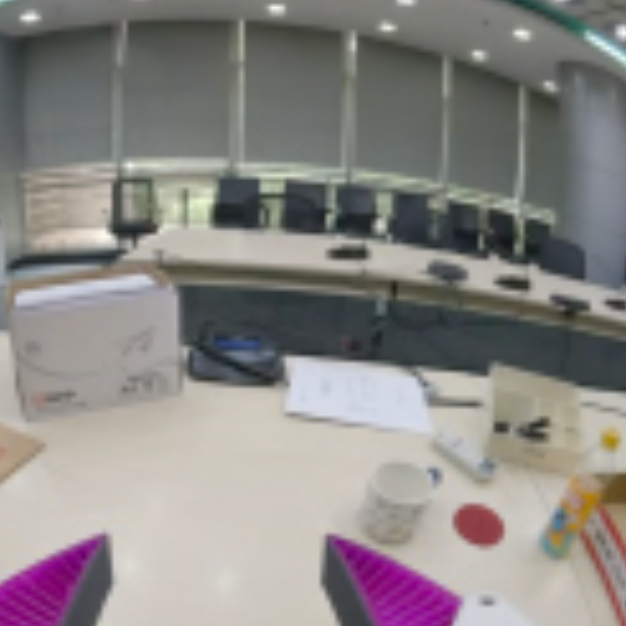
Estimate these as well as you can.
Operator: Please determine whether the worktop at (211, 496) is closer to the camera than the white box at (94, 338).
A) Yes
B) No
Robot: A
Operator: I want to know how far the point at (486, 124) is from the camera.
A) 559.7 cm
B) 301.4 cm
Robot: A
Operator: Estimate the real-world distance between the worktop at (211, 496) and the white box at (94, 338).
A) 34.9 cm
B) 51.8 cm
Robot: A
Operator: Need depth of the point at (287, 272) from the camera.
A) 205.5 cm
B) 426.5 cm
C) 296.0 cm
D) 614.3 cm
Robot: A
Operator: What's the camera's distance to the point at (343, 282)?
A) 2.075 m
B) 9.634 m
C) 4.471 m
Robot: A
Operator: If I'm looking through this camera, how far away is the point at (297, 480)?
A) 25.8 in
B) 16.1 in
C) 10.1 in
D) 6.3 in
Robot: A
